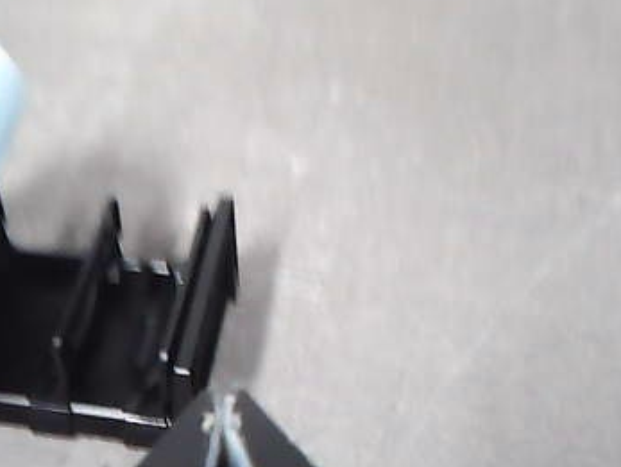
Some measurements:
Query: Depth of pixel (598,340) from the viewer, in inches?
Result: roughly 18.6 inches
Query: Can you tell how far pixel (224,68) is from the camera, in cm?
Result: roughly 64.0 centimeters
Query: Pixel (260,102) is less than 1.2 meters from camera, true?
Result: yes
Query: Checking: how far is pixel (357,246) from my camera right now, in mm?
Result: roughly 517 millimeters
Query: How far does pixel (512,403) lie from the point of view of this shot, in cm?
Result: roughly 44.3 centimeters
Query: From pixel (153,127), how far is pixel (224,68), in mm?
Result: roughly 86 millimeters
